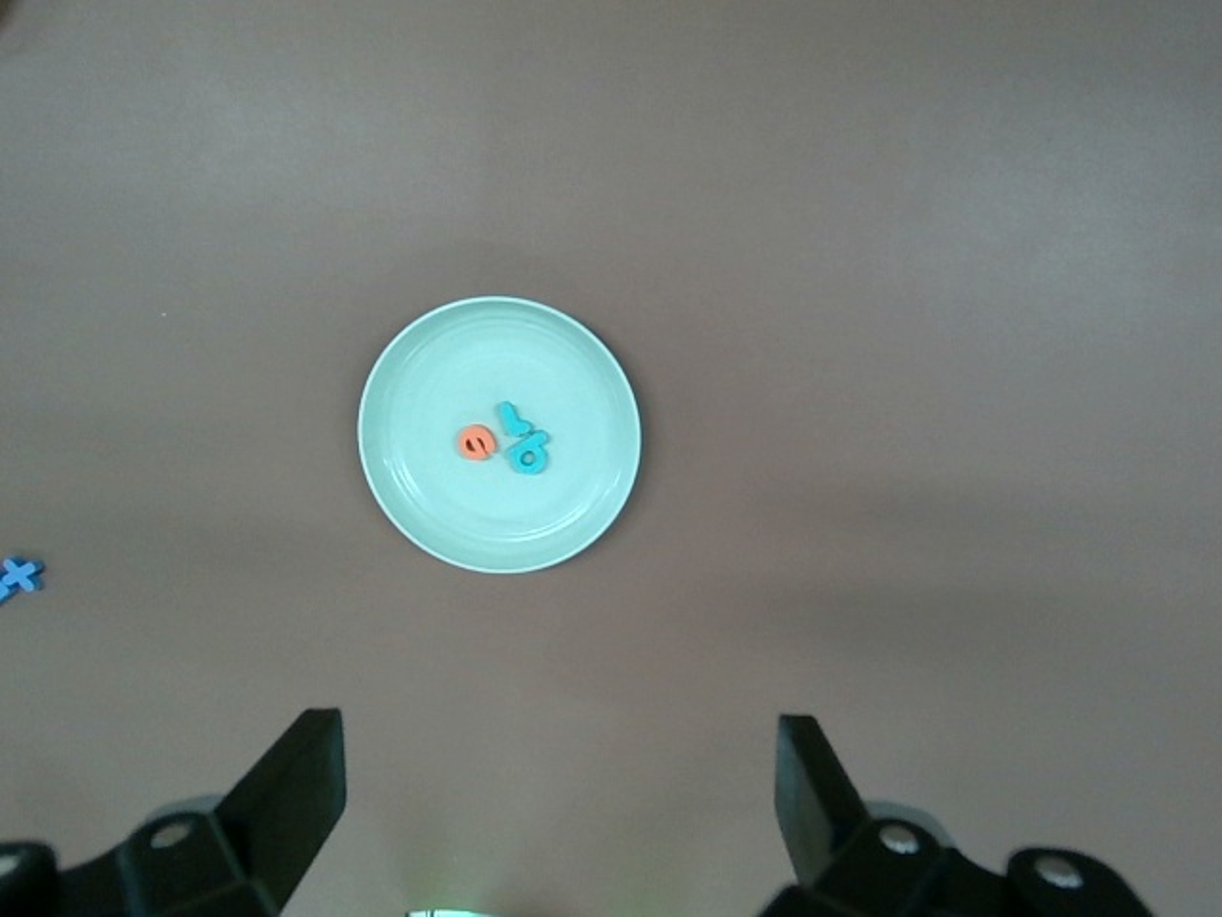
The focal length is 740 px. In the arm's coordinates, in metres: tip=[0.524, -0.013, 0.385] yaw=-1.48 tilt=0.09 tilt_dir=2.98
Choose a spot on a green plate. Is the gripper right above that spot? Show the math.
Green plate: pixel (411, 516)
Spot straight below the gripper: (606, 440)
Gap right in the picture ≈ -0.144 m
Gap up in the picture ≈ -0.054 m
Picture right, in the arm's axes = (cos(yaw), sin(yaw)) = (cos(-1.48), sin(-1.48)) = (0.091, -0.996)
Picture up, in the arm's axes = (-sin(yaw), cos(yaw)) = (0.996, 0.091)
Move = gap right · picture right + gap up · picture up = -0.144 · (0.091, -0.996) + (-0.054) · (0.996, 0.091) = (-0.067, 0.139) m
Goal = tip + move = (0.524, -0.013) + (-0.067, 0.139) = (0.457, 0.126) m
Length of the move = √((-0.067)² + 0.139²) = 0.154 m
Lined up (within 0.02 m)? 0.154 ≥ 0.02, so no
